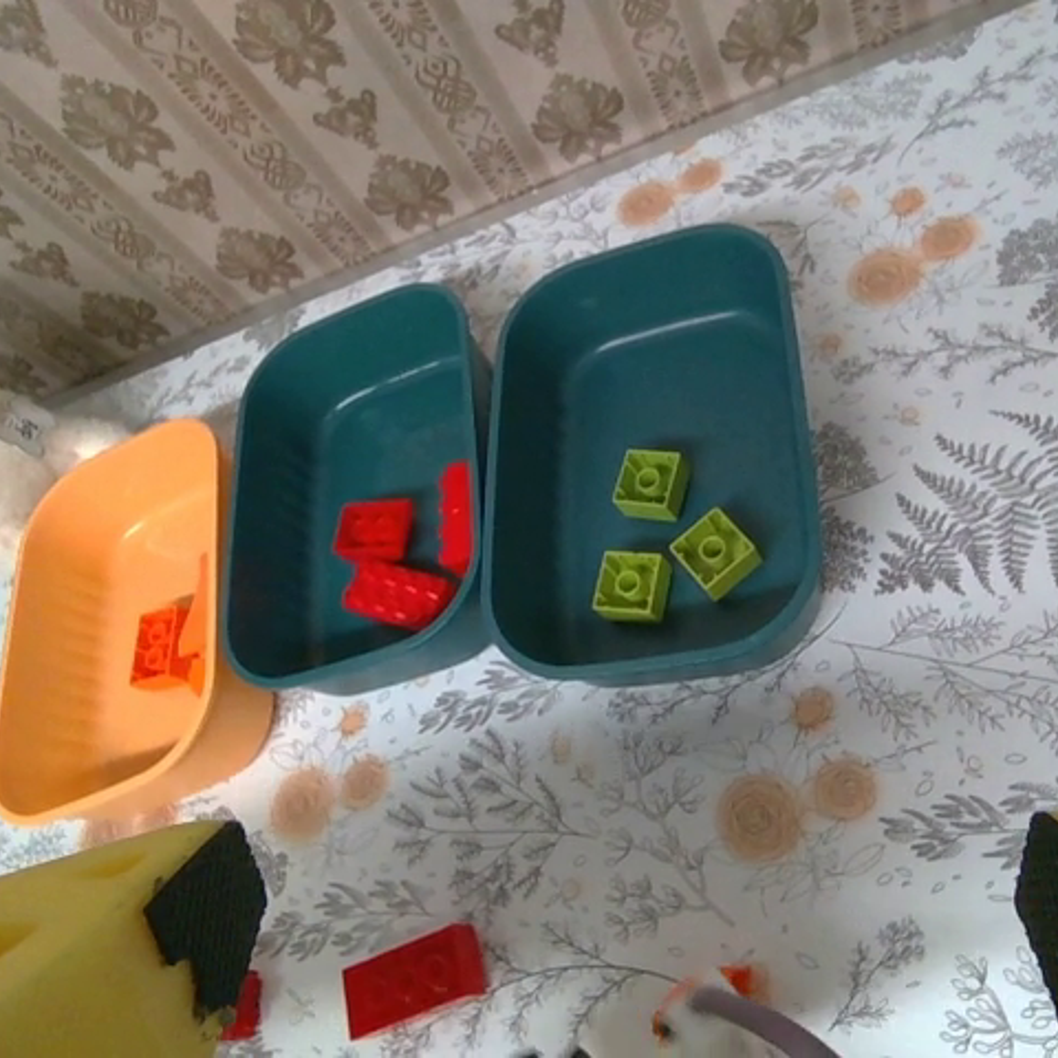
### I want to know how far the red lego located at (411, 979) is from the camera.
397 mm

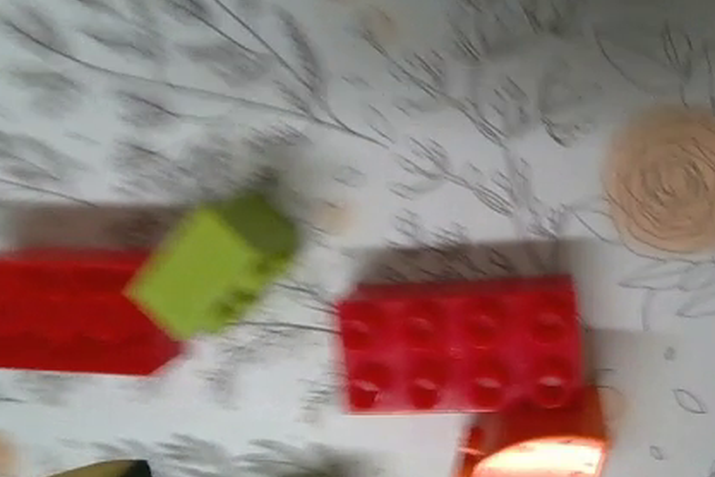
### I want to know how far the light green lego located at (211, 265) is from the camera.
166 mm

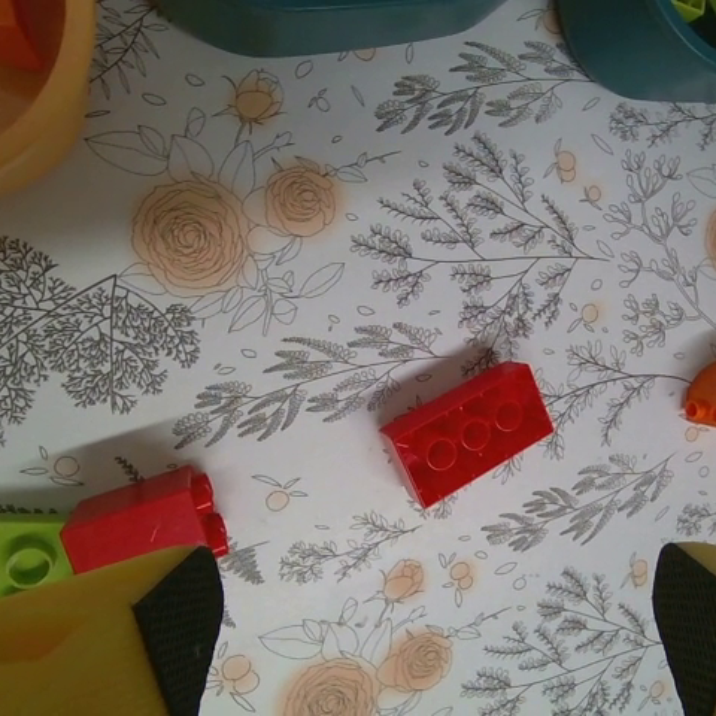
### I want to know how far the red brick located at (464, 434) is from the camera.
228 mm

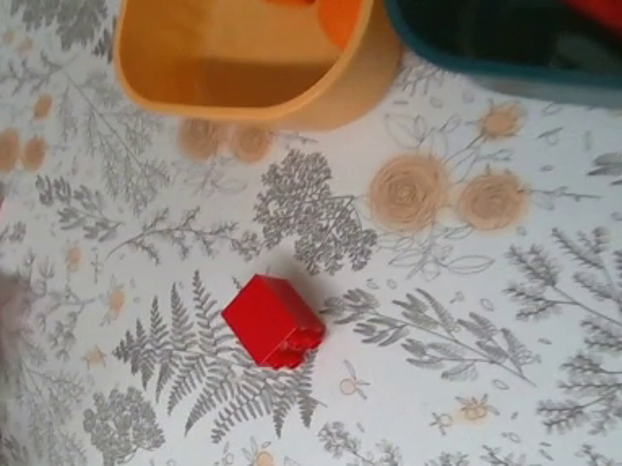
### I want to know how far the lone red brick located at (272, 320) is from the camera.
327 mm

